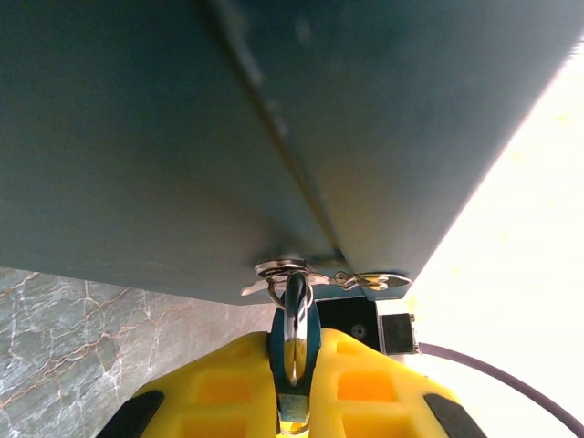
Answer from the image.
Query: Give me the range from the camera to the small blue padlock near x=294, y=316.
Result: I'd say 2.8 inches.
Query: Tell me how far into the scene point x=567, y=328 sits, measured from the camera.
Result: That's 21.7 inches.
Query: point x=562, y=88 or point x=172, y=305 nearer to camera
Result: Pretty sure it's point x=172, y=305.
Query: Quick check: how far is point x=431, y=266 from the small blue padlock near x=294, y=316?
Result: Straight line: 23.7 inches.
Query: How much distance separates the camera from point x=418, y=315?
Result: That's 24.0 inches.
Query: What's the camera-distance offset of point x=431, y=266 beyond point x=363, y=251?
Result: Roughly 21.3 inches farther from the camera.
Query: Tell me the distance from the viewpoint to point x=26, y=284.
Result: About 4.2 inches from the camera.
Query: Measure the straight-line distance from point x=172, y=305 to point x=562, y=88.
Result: approx 28.5 inches
